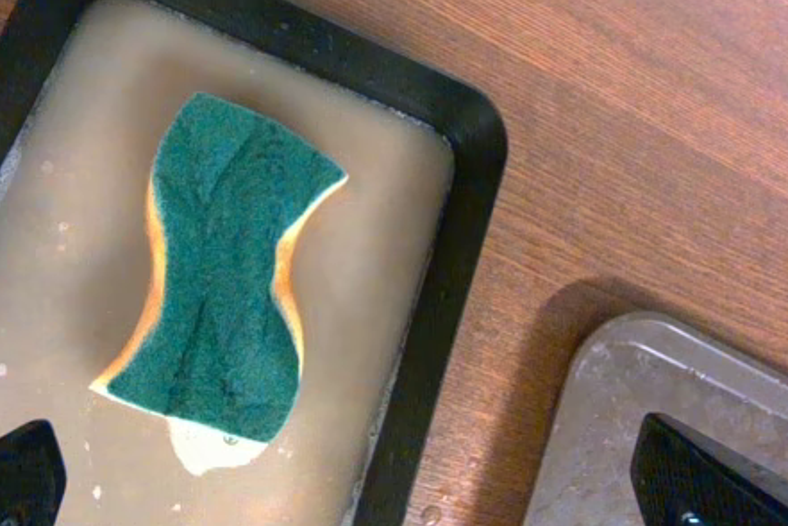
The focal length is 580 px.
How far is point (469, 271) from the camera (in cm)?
23.5
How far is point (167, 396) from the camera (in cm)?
19.9
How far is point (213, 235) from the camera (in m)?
0.212
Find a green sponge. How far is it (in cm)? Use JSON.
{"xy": [227, 271], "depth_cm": 21.2}
